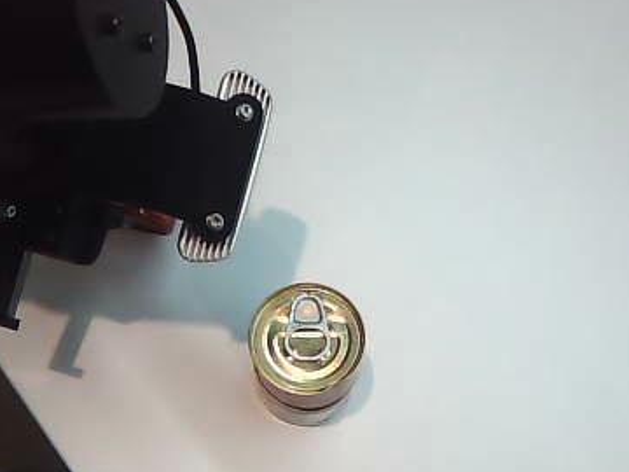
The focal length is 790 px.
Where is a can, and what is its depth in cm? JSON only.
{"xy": [304, 331], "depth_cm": 36.6}
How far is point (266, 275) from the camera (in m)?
0.450
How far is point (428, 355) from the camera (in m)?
0.438
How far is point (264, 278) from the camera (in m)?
0.449
